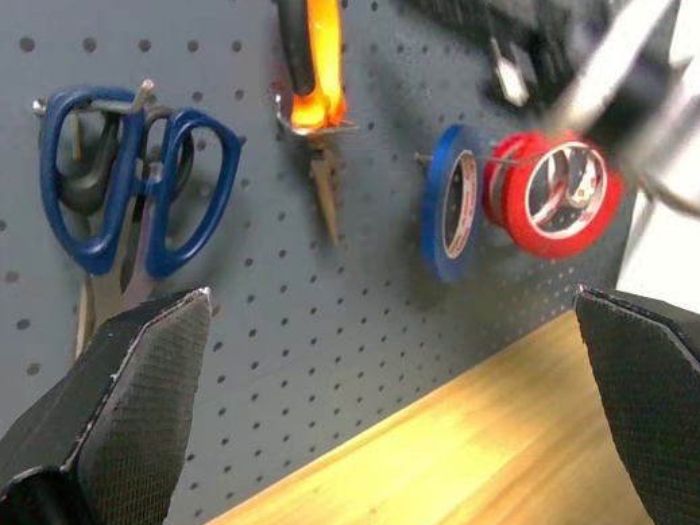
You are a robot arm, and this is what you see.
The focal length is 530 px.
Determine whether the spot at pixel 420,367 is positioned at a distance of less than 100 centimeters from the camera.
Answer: Yes.
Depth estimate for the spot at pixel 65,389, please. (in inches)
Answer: It's 2.6 inches away.
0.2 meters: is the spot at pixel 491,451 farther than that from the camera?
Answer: Yes.
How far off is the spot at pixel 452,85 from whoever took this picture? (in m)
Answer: Around 0.384 meters.
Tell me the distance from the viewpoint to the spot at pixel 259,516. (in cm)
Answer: Its depth is about 37.8 centimeters.
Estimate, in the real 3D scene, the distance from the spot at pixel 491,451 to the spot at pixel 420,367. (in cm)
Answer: That's roughly 9.1 centimeters.
